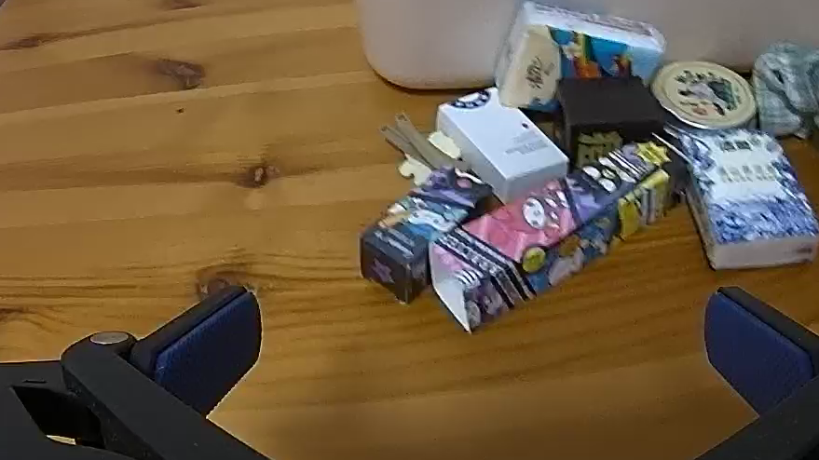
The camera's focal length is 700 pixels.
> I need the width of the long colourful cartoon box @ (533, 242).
3.5 cm
